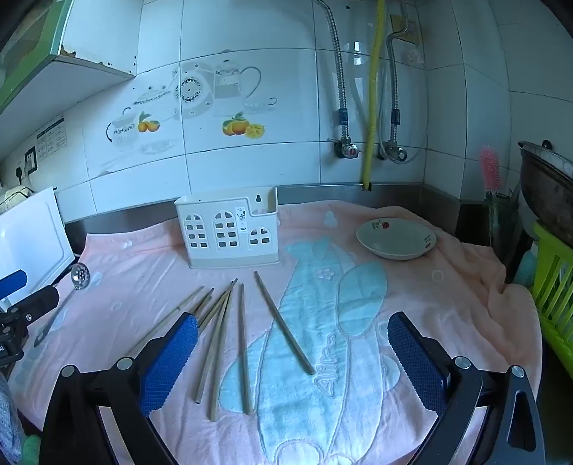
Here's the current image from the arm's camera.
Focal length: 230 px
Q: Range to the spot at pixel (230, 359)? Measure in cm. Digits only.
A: 25.9
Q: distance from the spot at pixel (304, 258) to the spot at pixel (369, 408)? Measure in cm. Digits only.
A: 32.7
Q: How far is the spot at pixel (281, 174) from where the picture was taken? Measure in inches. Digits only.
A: 22.4
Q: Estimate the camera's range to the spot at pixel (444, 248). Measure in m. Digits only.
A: 0.402
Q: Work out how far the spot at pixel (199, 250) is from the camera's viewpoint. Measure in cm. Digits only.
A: 44.3
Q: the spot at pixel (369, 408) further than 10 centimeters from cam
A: Yep
